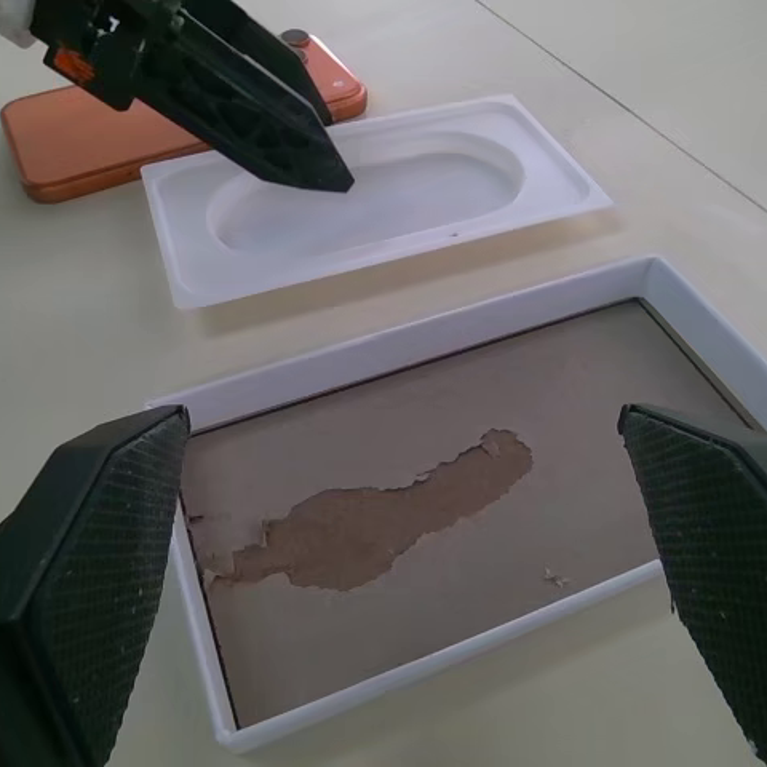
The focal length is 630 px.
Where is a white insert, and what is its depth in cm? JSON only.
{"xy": [467, 171], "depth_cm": 28.7}
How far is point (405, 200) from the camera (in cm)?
27.5
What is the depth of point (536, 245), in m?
0.254
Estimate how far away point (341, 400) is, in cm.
20.6
